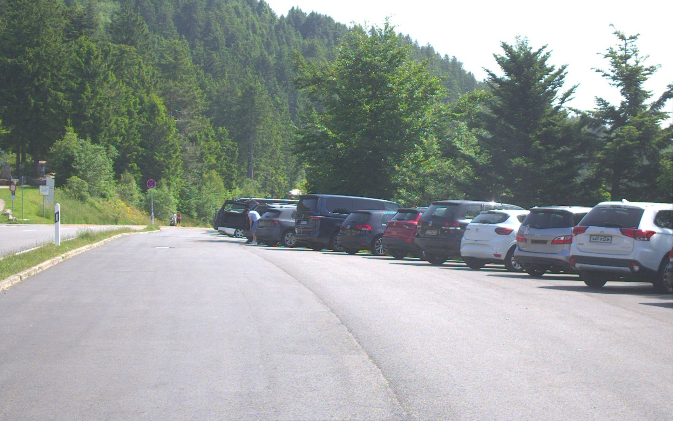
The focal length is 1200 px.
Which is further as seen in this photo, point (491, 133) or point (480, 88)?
point (480, 88)

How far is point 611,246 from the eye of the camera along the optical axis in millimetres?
22024

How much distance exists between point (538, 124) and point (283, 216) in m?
9.78

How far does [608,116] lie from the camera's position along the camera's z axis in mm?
43357

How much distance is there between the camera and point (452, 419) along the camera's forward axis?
821cm

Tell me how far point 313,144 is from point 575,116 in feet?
63.4

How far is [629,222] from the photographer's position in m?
21.9

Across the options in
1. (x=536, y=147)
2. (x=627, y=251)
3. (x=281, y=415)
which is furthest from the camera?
(x=536, y=147)

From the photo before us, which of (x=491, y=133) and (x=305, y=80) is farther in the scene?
(x=305, y=80)

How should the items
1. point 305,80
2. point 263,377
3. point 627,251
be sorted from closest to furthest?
point 263,377 → point 627,251 → point 305,80

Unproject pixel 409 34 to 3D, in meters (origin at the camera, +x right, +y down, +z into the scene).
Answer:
(3.17, -7.15, 50.35)

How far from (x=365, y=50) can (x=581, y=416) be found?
43.5 m

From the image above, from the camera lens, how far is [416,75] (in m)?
49.4

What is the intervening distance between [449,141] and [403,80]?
364 centimetres

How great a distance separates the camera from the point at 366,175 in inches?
1974

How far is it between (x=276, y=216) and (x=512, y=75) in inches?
393

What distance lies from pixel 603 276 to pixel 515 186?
2232 centimetres

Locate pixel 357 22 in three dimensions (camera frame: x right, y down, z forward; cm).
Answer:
(97, -761, 5026)

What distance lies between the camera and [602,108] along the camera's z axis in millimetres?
43375

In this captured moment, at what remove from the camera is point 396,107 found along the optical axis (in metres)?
51.2

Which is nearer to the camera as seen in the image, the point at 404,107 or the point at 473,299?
the point at 473,299

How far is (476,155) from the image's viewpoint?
4290 cm

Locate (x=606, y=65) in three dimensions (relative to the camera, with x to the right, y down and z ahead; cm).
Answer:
(987, -504, 4347)
